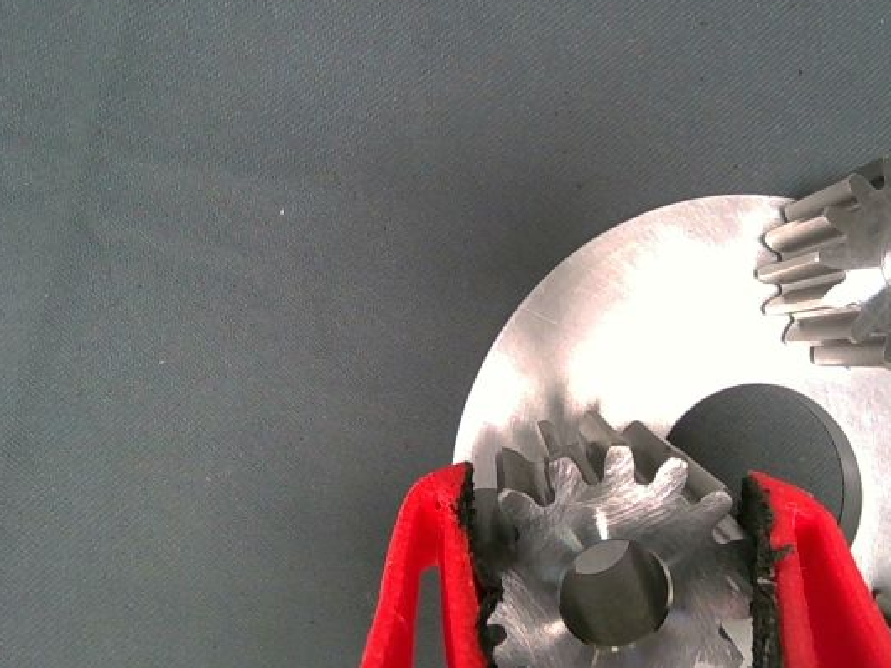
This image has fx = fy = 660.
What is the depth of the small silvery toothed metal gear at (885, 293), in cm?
12.6
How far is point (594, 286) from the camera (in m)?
0.140
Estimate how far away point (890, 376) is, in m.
0.147
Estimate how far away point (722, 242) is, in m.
0.144
